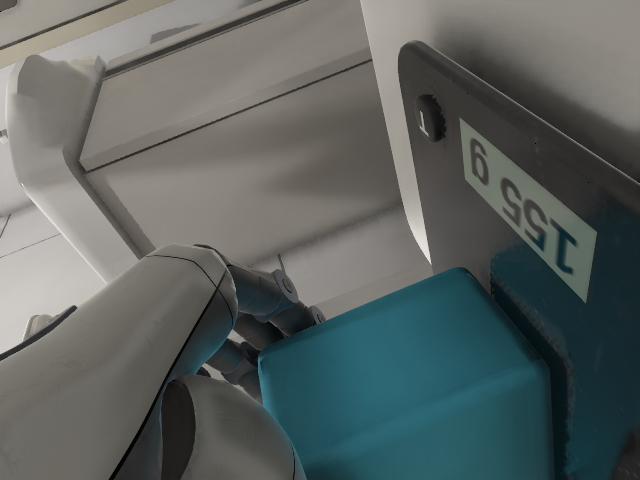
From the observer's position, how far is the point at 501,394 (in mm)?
138

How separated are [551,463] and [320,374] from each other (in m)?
0.09

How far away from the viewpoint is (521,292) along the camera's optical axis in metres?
0.15

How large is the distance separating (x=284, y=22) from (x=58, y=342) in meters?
0.76

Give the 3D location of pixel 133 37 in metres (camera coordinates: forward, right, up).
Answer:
(0.972, -0.389, 0.422)

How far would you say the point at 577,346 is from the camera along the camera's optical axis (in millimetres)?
127

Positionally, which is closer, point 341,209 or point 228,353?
point 228,353

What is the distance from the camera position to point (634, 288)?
93mm

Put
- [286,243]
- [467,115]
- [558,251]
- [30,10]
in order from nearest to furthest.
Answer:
[558,251] → [467,115] → [286,243] → [30,10]

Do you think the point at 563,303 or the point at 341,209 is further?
the point at 341,209

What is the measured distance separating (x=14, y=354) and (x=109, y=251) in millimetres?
619

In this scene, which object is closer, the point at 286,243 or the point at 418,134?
the point at 418,134

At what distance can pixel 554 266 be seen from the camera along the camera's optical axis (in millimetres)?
121

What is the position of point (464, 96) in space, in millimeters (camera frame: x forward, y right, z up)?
(135, 42, 41)

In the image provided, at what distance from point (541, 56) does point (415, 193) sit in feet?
0.59

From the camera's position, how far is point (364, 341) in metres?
0.16

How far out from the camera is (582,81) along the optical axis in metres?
0.11

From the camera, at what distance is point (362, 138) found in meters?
0.66

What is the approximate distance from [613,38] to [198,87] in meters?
0.62

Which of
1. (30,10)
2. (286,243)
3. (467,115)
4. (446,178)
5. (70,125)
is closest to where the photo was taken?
(467,115)

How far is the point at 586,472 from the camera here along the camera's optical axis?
0.16m

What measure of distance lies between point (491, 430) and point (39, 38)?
1098 mm

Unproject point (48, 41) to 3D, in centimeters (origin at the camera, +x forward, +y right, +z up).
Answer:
(93.7, -54.6, 39.9)
